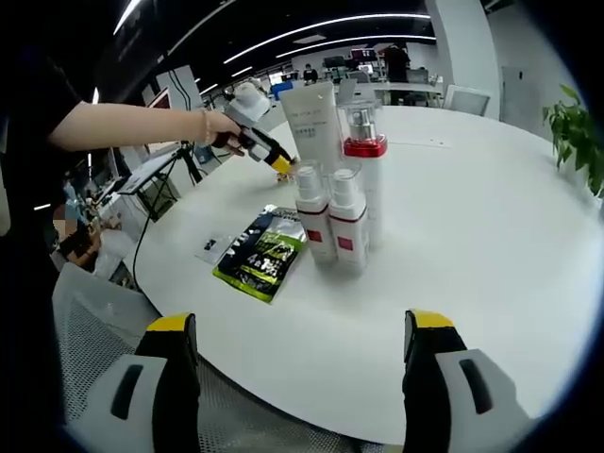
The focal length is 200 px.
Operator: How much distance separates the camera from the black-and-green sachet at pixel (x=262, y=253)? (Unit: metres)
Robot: 0.273
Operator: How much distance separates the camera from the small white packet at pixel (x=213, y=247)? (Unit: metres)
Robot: 0.319
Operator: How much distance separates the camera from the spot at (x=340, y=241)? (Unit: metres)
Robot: 0.184
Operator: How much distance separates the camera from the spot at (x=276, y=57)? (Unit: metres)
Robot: 3.838
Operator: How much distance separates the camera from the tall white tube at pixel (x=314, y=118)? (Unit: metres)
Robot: 0.167
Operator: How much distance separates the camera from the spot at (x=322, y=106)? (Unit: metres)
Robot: 0.155
